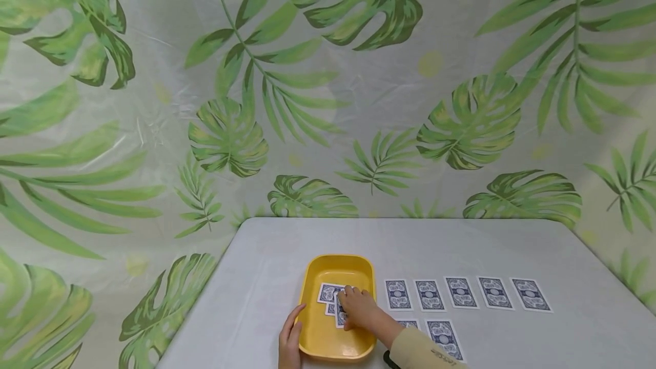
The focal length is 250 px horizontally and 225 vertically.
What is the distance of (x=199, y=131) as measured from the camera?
654 millimetres

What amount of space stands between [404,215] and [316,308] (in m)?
0.416

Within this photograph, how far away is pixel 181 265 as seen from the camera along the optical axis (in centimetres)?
53.7

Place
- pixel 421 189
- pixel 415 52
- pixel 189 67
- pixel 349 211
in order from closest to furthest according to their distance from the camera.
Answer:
pixel 415 52
pixel 189 67
pixel 421 189
pixel 349 211

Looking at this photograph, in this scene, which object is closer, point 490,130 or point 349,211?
point 490,130

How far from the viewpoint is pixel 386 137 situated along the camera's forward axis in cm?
62.3

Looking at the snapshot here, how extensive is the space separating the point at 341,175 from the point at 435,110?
30.1 cm

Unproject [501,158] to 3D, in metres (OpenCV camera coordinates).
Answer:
(0.449, -0.076, 0.624)

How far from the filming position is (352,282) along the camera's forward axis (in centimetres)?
62.4

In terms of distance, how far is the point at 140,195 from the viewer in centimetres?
42.7

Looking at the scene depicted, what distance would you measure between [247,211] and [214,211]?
193 millimetres

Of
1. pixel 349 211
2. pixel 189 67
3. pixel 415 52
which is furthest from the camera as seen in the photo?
pixel 349 211

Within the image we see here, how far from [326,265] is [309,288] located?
0.072m

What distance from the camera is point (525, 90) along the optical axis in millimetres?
518

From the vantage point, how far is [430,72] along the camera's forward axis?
1.721 feet

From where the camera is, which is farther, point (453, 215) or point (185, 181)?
point (453, 215)

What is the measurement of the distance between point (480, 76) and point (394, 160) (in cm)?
27.3

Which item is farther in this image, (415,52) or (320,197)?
(320,197)

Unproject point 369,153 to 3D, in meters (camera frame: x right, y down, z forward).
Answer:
(0.123, -0.097, 0.658)

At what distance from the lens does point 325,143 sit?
66.3 centimetres

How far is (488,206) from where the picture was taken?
74.1 cm

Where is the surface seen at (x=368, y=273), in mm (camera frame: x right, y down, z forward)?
(113, 243, 618)

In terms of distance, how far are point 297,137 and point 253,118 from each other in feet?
0.407
